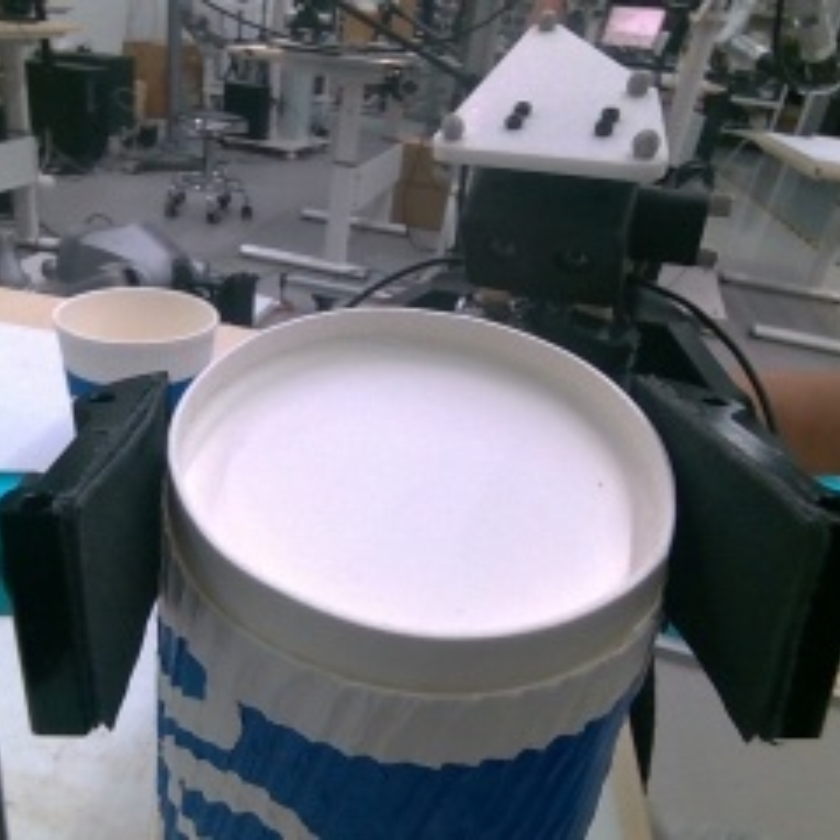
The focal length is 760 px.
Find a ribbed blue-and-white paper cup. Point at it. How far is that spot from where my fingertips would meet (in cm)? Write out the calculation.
Where the fingertips would meet: pixel (394, 469), depth ≈ 11.4 cm
Ribbed blue-and-white paper cup: pixel (425, 484), depth ≈ 9.1 cm
Ahead = object depth - fingertip depth = 9.1 - 11.4 = -2.3 cm
Right of the fingertips ≈ 0.2 cm
Down from the fingertips ≈ 0.0 cm
Total distance = sqrt(ahead^2 + right^2 + down^2) = sqrt((-2.3)^2 + 0.2^2 + 0.0^2) = 2.3 cm
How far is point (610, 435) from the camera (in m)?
0.098
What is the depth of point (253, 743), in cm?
7.8
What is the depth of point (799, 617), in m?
0.073
